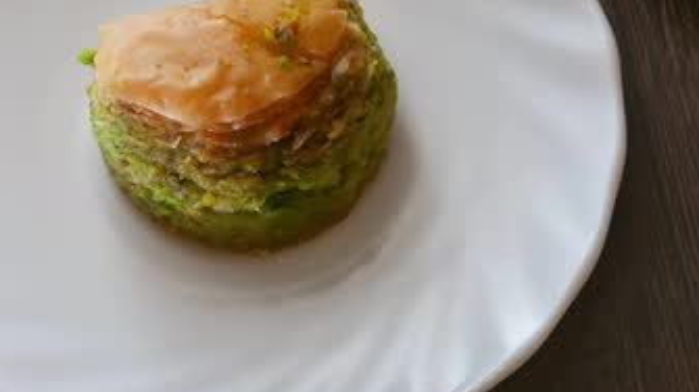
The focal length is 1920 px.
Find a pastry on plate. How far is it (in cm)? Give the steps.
Position in the image: (247, 109)
Edges: (92, 126), (397, 92)
Span in pixels = sqrt((397 - 92)^2 + (126 - 92)^2) = 307 px
Physical span ≈ 6.3 cm
Distance from the camera = focal length * physical span / span in pixels = 1920 * 6.3 / 307 = 39.4 cm
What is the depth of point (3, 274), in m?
0.402
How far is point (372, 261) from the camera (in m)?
0.409
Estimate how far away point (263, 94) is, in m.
0.385
